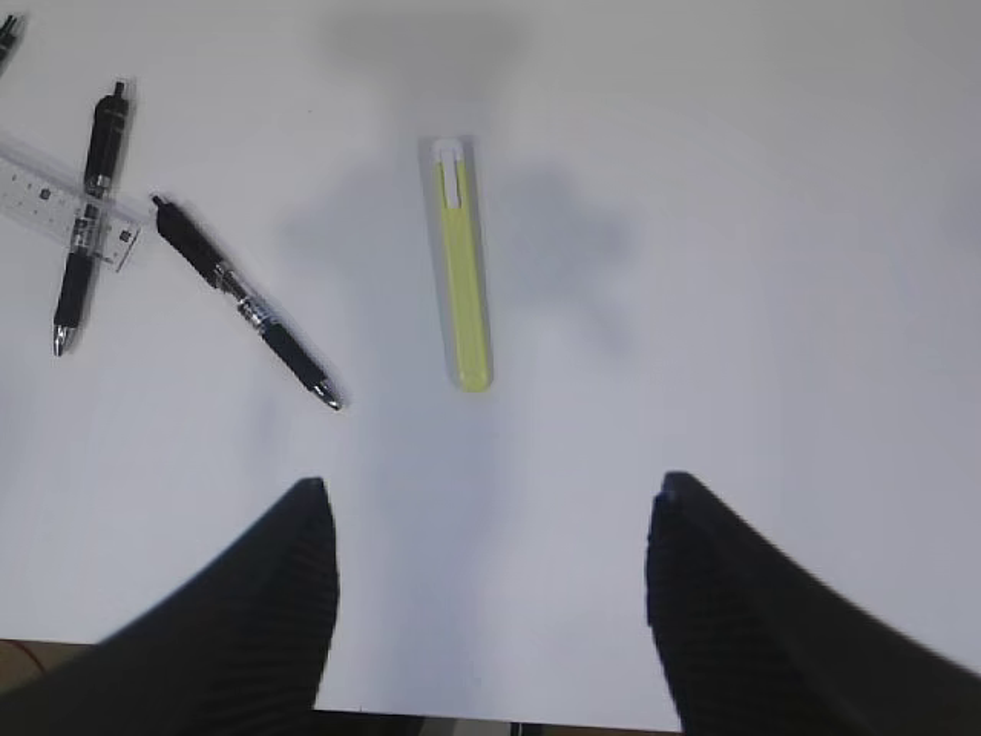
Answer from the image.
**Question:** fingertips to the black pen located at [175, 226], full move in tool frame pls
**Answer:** left: 15.5 cm, then down: 3.5 cm, then forward: 28.3 cm

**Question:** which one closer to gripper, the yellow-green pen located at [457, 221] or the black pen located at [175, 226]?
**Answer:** yellow-green pen

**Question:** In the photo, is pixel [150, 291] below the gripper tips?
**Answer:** no

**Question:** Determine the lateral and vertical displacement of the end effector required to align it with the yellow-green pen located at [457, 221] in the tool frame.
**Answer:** left: 0.9 cm, then down: 2.9 cm

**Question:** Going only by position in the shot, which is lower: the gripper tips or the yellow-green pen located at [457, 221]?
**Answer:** the gripper tips

